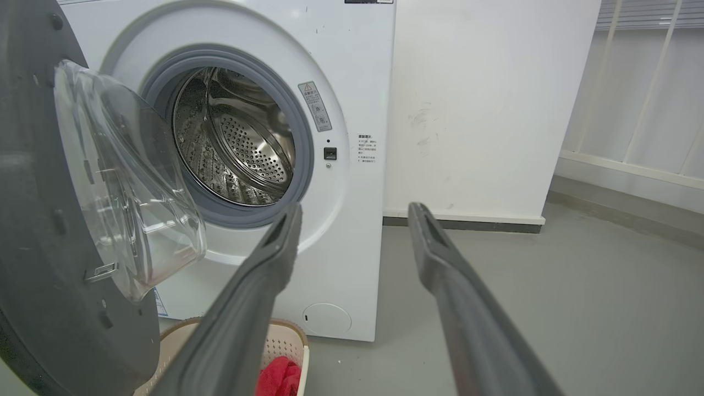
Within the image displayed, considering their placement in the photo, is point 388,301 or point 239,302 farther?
point 388,301

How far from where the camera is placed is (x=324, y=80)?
1.396 ft

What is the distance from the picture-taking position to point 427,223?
100 mm

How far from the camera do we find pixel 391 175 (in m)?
1.088

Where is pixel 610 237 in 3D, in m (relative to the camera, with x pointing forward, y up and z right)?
(1.093, -0.171, 1.088)

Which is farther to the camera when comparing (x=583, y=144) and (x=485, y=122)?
(x=583, y=144)

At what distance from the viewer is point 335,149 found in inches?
18.66

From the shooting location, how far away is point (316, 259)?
559 millimetres

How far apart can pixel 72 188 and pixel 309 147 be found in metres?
0.319

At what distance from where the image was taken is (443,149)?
1.024m

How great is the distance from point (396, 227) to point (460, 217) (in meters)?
0.265

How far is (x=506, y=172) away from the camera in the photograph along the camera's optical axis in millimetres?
1034

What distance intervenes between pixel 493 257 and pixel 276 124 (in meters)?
0.889

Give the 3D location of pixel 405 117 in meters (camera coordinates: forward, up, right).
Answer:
(0.991, 0.289, 0.205)

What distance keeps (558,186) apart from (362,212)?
1.418 meters

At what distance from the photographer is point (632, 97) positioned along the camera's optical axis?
3.971 feet

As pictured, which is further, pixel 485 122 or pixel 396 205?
pixel 396 205

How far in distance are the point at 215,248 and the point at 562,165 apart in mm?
1729

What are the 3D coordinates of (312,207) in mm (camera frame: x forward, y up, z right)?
(529, -20, -71)

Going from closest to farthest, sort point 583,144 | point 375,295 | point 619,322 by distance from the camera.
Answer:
point 375,295, point 619,322, point 583,144

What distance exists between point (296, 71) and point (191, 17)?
0.594ft

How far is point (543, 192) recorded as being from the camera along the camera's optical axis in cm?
104.3

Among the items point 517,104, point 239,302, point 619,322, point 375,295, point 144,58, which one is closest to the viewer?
point 239,302
